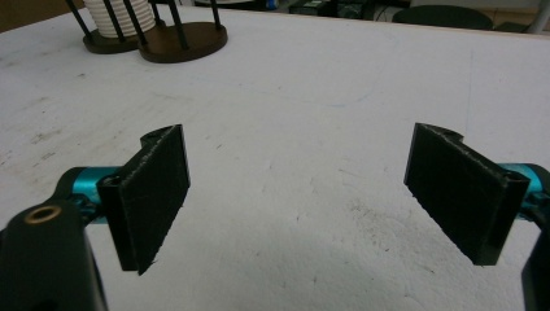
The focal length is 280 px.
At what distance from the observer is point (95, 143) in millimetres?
214

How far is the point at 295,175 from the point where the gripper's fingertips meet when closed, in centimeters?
6.1

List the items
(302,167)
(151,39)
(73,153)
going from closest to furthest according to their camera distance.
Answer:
(302,167), (73,153), (151,39)

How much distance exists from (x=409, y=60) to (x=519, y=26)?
176.5 centimetres

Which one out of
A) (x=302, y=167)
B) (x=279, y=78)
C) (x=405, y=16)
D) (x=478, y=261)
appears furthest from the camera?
(x=405, y=16)

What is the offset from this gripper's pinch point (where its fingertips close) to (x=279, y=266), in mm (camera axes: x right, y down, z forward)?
(-6, 45, 19)

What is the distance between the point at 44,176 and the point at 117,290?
0.113 meters

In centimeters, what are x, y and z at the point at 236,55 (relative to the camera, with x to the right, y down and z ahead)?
(-4.2, -11.2, 31.5)

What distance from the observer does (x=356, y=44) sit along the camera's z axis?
31.1cm

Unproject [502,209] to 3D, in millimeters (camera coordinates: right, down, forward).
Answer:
(55, 13, 68)

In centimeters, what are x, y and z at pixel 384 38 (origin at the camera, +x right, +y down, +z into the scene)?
(12.5, -13.3, 31.9)

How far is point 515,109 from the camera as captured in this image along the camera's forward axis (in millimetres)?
204

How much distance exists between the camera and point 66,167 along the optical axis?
0.639ft

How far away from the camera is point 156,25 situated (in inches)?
15.22

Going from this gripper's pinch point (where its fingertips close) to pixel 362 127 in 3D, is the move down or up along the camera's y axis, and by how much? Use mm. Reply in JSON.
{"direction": "up", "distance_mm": 26}

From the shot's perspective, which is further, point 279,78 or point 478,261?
point 279,78

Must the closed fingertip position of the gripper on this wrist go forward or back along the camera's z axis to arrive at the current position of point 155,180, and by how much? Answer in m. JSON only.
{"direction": "back", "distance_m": 0.030}

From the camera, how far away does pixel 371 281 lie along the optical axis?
123 millimetres

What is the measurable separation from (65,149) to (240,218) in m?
0.155

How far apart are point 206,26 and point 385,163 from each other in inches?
11.80

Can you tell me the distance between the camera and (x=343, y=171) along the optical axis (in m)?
0.173

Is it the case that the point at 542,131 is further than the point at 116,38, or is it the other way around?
the point at 116,38

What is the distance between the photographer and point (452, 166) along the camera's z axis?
8.3 cm

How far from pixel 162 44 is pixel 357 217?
0.299m

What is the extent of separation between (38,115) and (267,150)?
21.8 cm

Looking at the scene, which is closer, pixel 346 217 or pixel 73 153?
pixel 346 217

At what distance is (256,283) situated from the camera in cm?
12.6
